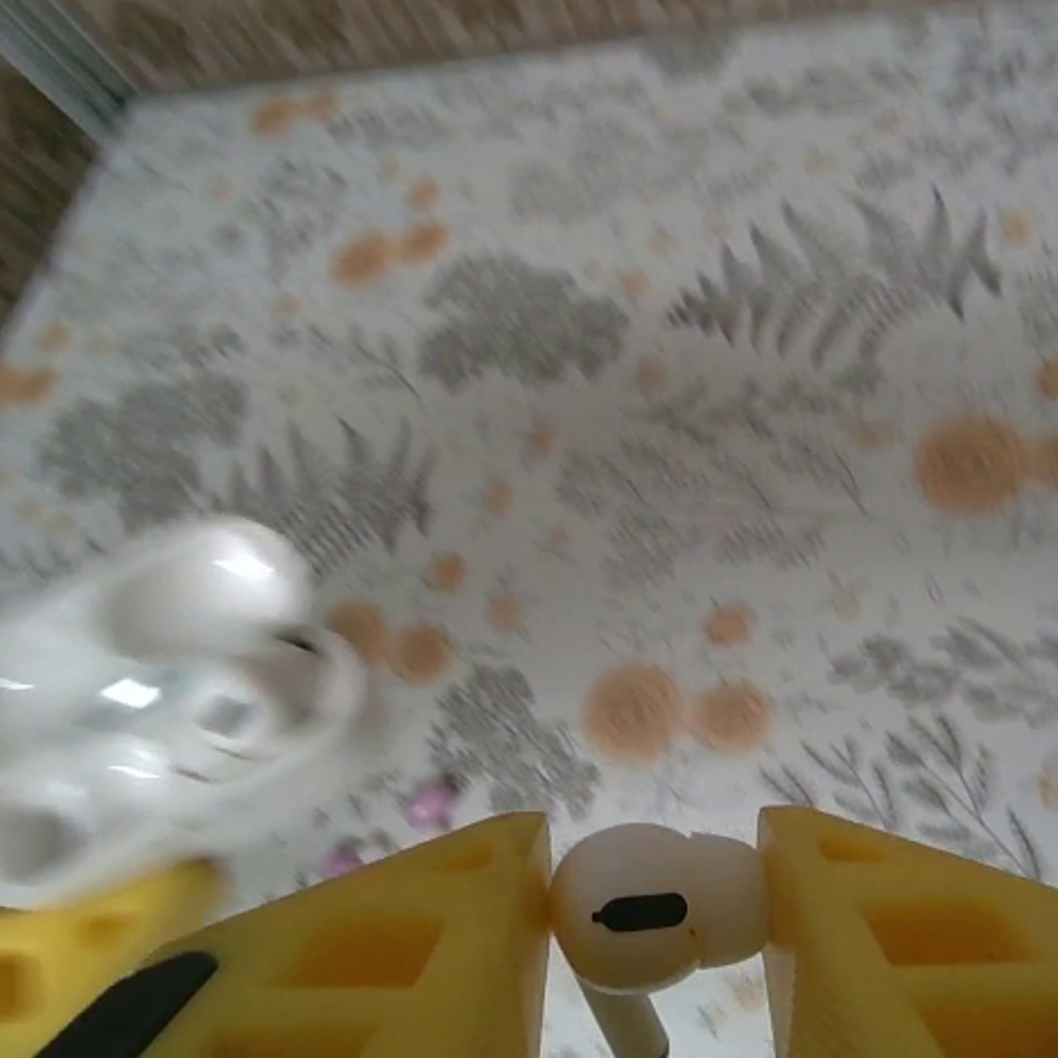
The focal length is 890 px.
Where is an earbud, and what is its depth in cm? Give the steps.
Pixel: (654, 905)
Edges: (559, 941), (765, 941)
Size in pixels = 765 - 559 = 206 px
Real size ≈ 2.0 cm
Depth = focal length * real size / size in pixels = 890 * 2.0 / 206 = 8.6 cm
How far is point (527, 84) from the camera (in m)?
0.55
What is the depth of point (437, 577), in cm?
41.8
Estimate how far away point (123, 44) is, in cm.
67.9
